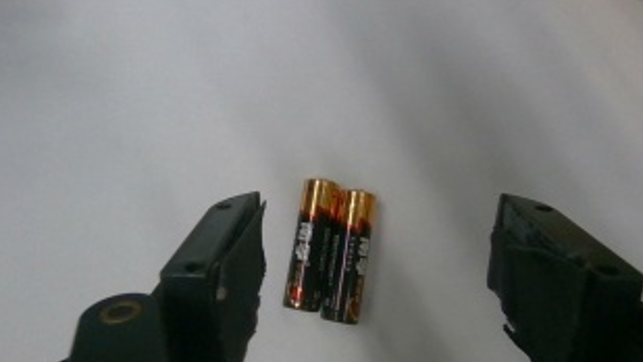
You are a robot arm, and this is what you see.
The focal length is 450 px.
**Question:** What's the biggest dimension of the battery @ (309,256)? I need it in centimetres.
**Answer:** 4.8 centimetres

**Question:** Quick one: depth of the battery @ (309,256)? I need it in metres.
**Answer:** 0.166 metres

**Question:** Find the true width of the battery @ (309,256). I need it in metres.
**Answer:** 0.014 metres

